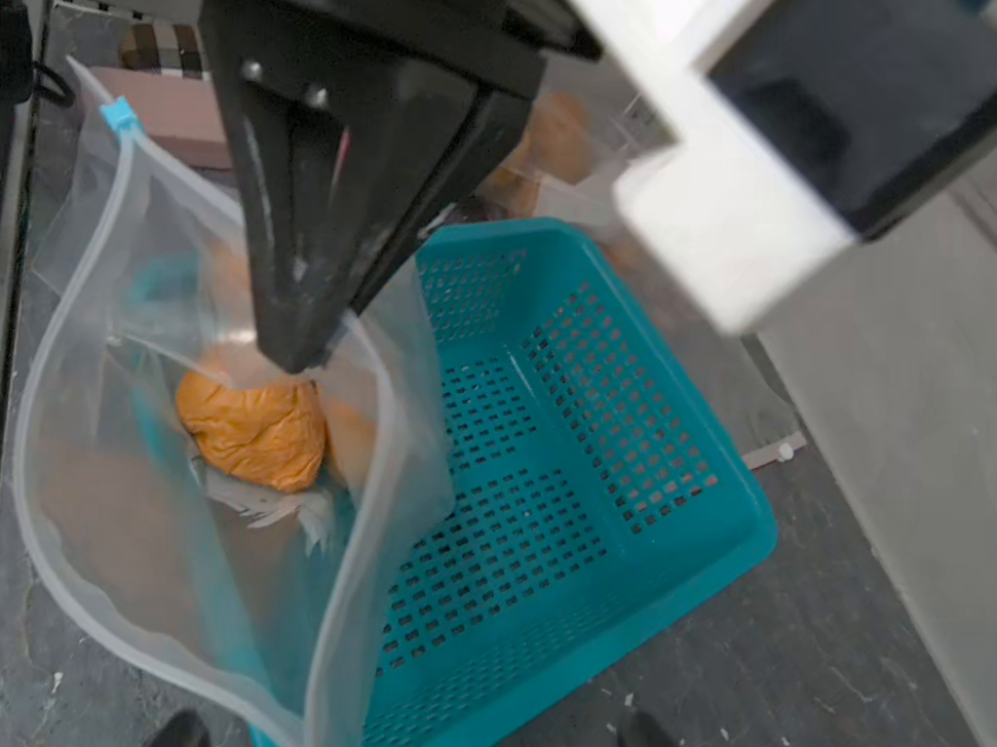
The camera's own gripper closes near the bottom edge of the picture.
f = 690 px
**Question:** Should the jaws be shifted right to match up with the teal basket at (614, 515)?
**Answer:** yes

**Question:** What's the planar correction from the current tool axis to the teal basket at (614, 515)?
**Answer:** right: 13.6 centimeters; down: 24.1 centimeters

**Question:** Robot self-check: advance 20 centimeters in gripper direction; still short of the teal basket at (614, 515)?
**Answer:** yes

